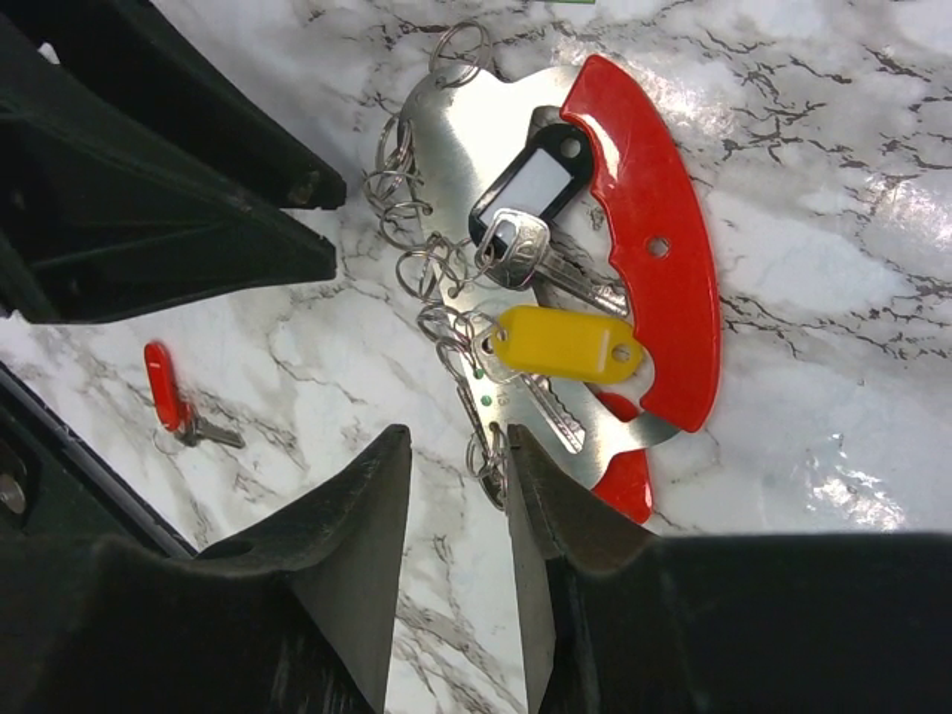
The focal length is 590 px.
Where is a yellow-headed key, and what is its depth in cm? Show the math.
Pixel: (543, 341)
Edges: (492, 334), (643, 355)
Size in pixels = √((643 - 492)² + (355 - 334)²) = 152 px
Real size ≈ 5.0 cm
Depth = focal length · real size / size in pixels = 590 · 5.0 / 152 = 19.4 cm
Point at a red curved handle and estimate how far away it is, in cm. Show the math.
Pixel: (643, 189)
Edges: (601, 56), (703, 423)
Size in pixels = √((703 - 601)² + (423 - 56)²) = 381 px
Real size ≈ 11.5 cm
Depth = focal length · real size / size in pixels = 590 · 11.5 / 381 = 17.8 cm
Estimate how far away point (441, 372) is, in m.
0.229
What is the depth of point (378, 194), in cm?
22.3
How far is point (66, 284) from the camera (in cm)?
16.4
